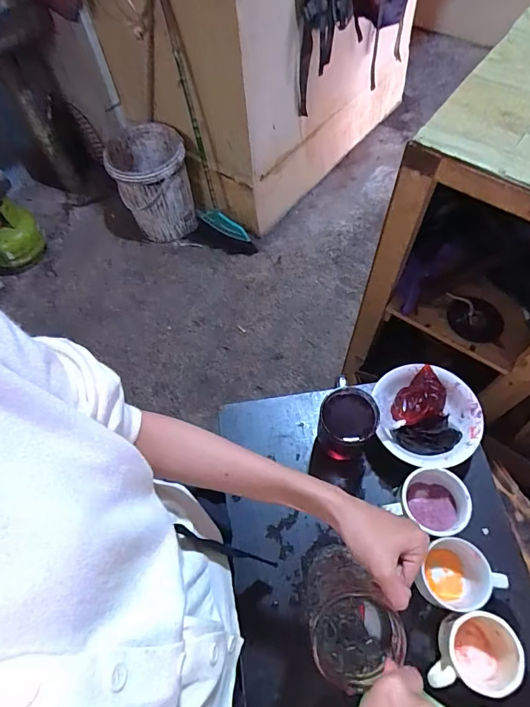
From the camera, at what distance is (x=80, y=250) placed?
5.535ft

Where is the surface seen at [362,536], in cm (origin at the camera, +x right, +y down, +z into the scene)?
(8.5, 15.9, 36.8)

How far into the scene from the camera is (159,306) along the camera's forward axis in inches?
62.40

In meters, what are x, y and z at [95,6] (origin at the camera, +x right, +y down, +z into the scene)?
(-0.470, -0.963, 1.175)

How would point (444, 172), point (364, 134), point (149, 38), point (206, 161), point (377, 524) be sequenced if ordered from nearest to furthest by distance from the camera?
1. point (377, 524)
2. point (444, 172)
3. point (149, 38)
4. point (206, 161)
5. point (364, 134)

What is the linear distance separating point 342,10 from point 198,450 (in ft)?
4.381

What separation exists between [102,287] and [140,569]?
1488 millimetres

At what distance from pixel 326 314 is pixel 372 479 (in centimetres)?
95.3

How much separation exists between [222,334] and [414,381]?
963 mm

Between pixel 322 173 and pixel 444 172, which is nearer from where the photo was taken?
pixel 444 172

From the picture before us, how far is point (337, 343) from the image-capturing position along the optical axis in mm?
1455

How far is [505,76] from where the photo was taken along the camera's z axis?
576 mm

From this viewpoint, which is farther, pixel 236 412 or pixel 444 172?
pixel 236 412

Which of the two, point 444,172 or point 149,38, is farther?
point 149,38

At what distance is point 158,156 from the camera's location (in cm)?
154.5

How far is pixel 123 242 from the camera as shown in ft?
5.671

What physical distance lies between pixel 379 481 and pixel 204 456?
32.9 centimetres

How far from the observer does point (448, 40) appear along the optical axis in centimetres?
208.8

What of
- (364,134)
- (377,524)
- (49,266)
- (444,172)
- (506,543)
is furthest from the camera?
(364,134)

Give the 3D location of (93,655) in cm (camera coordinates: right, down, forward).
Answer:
(-10.3, 18.1, 25.3)

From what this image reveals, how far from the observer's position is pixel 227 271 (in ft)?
5.412

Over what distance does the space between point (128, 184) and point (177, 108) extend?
0.298 meters

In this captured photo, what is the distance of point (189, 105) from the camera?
1.312 meters
